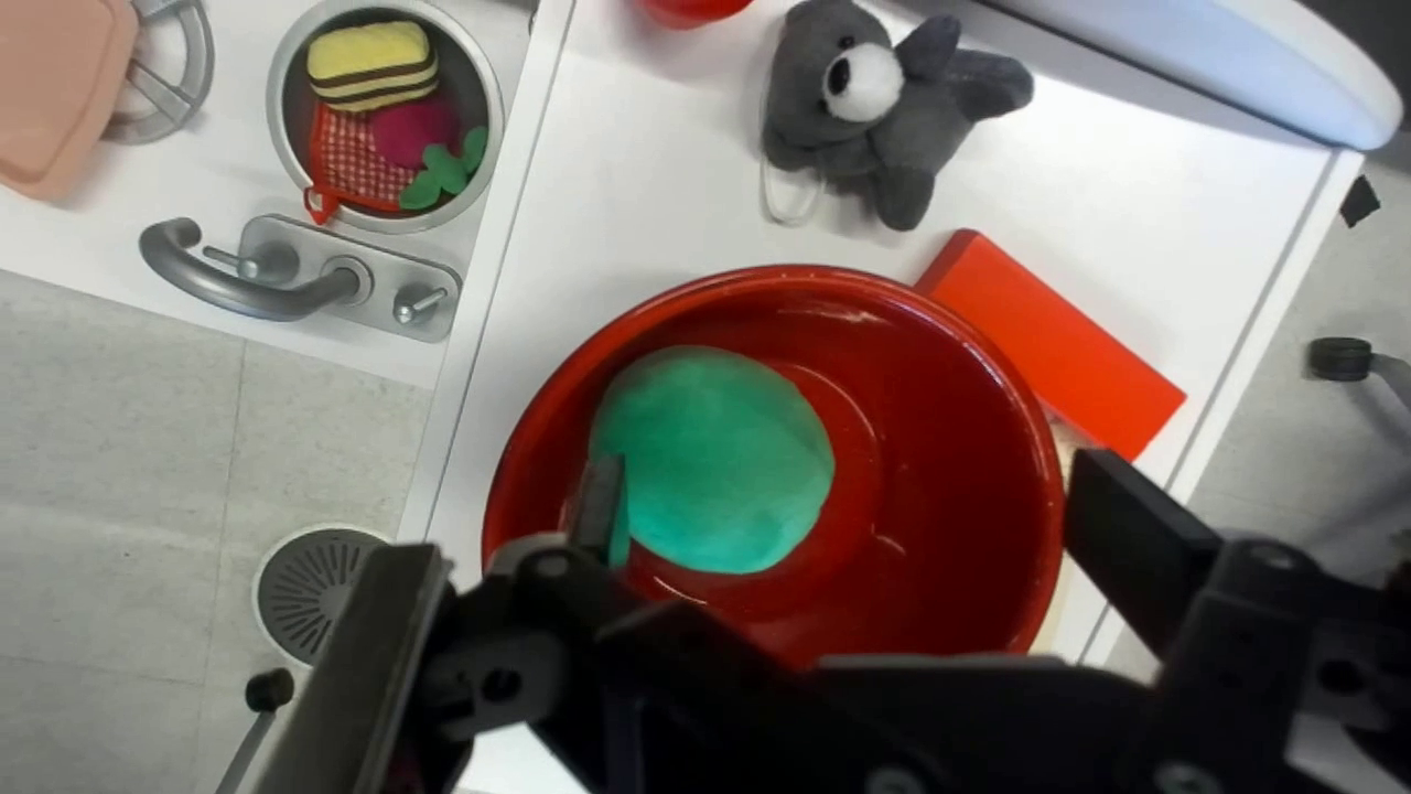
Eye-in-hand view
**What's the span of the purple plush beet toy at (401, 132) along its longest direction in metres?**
0.064 meters

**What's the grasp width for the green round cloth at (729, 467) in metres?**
0.065 meters

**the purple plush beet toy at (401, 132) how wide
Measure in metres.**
0.042 meters

